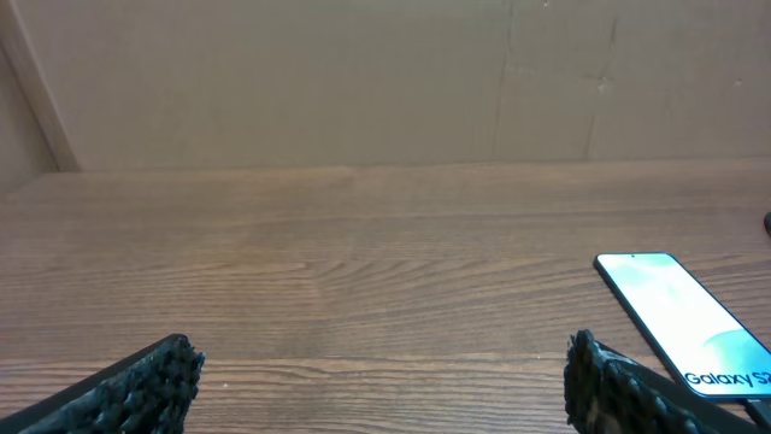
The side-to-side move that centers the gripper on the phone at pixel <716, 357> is 239 mm to the right.
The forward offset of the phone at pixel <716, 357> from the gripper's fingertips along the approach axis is 137 mm.
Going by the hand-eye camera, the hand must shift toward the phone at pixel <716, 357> down.
